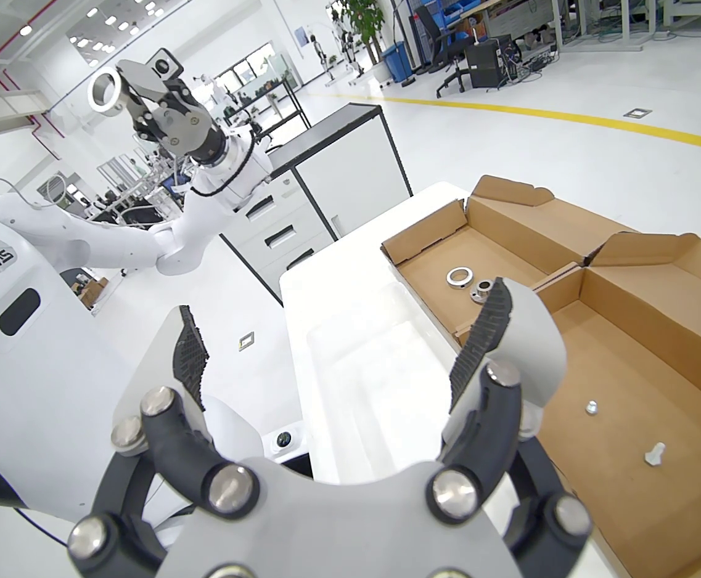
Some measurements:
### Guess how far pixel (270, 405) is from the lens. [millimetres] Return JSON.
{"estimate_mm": 1397}

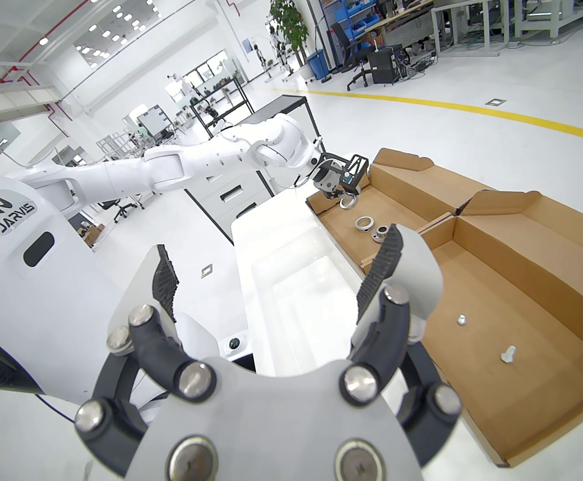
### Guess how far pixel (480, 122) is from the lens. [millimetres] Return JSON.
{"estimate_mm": 1637}

